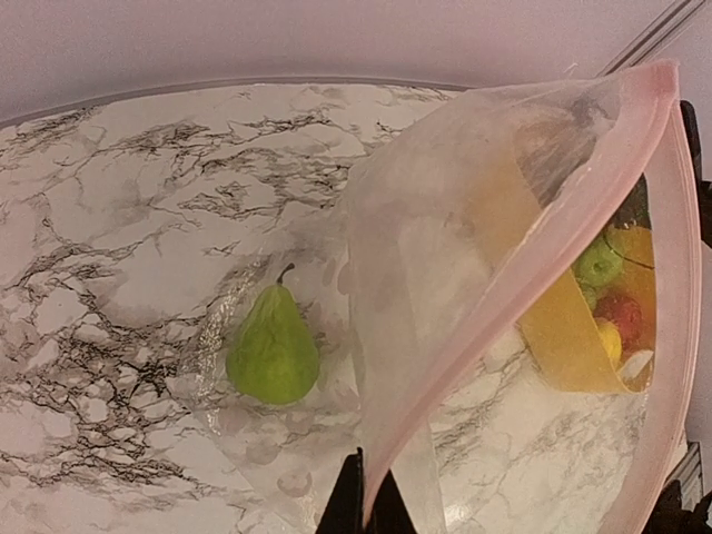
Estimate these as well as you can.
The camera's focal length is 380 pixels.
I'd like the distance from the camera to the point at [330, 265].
Around 14.4 in
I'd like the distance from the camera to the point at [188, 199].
Around 13.4 in
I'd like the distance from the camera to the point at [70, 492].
Around 8.7 in
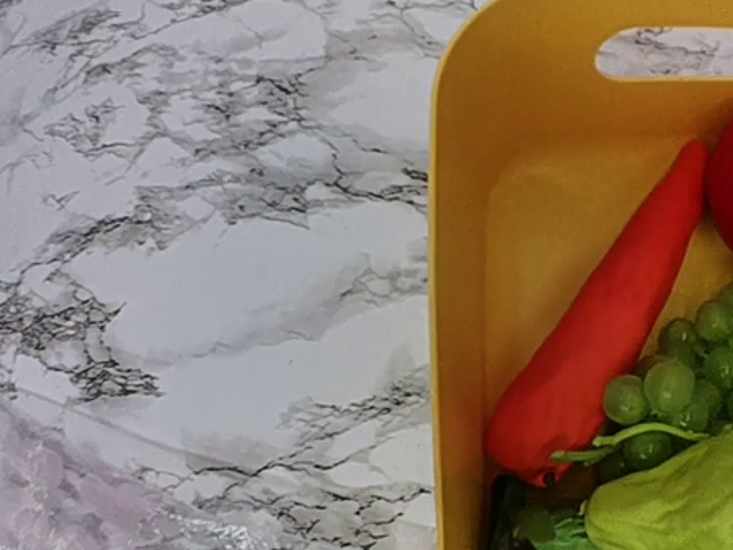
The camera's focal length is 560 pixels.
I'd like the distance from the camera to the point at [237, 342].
Around 11.0 in
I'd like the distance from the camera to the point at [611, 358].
Around 7.7 in
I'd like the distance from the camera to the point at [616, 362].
Around 7.7 in
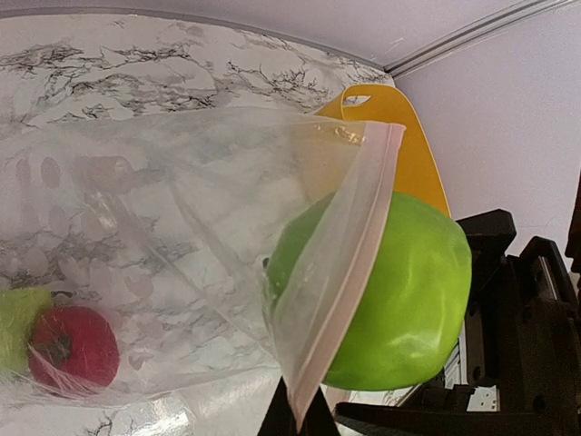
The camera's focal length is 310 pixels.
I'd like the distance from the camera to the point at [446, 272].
Around 3.3 in
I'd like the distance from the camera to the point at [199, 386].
Around 11.6 in
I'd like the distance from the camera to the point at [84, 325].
Around 8.6 in
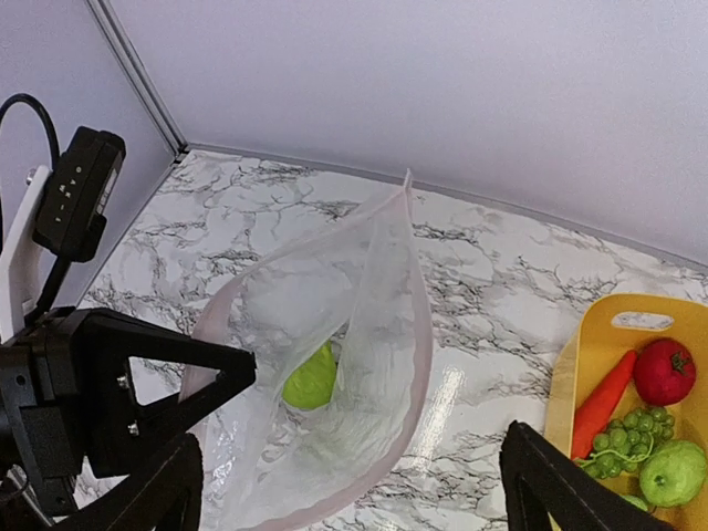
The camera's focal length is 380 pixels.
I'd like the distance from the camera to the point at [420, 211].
Around 21.2 in
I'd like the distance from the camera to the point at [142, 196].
Around 27.7 in
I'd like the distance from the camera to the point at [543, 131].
Around 16.1 in
